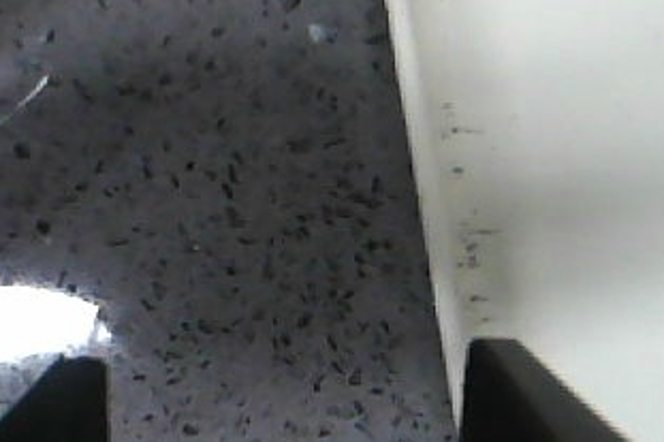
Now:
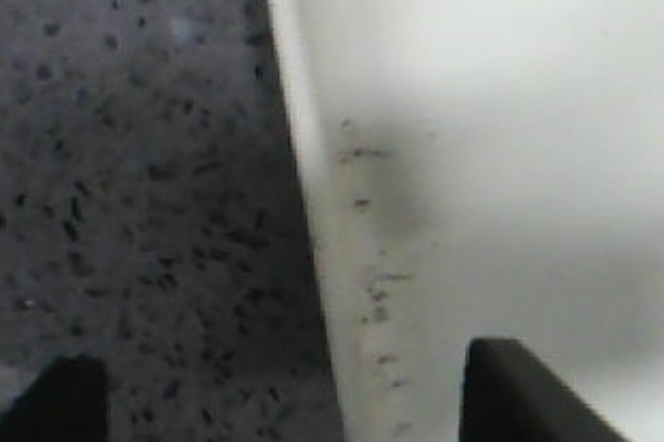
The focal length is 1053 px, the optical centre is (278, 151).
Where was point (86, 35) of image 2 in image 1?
[243, 36]
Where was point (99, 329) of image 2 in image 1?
[248, 270]
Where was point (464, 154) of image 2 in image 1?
[542, 131]
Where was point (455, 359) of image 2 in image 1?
[536, 300]
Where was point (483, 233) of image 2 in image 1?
[558, 196]
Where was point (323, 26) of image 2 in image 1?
[429, 29]
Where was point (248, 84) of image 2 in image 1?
[368, 75]
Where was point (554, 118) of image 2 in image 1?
[616, 102]
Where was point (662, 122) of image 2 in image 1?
out of view
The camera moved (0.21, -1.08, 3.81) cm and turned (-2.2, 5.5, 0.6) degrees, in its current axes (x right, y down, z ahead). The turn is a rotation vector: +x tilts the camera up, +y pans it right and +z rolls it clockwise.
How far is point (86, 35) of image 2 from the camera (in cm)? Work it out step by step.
In image 1: (243, 36)
Lens distortion: small
With the camera's turn undone = (243, 36) rotated by (2.2, -5.5, -0.6) degrees = (139, -5)
Parallax in x = 139 − 86 = 53 px
Pixels from centre = 139 − 278 = -139 px
Depth = (focal length × move right − pixels from centre × move ahead) ÷ parallax = (1053 × 0.21 − (-139) × 3.81) ÷ 53 = (221.13 − (-529.59)) ÷ 53 = 750.72 ÷ 53 = 14.2 cm
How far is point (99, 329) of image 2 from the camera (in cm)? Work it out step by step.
In image 1: (248, 270)
Lens distortion: small
With the camera's turn undone = (248, 270) rotated by (2.2, -5.5, -0.6) degrees = (148, 231)
Parallax in y = 231 − 329 = -98 px
Pixels from centre = 231 − 151 = 80 px
Depth = (focal length × move down − pixels from centre × move ahead) ÷ parallax = (1053 × (-1.08) − 80 × 3.81) ÷ (-98) = (-1137.24 − 304.8) ÷ (-98) = -1442.04 ÷ (-98) = 14.7 cm
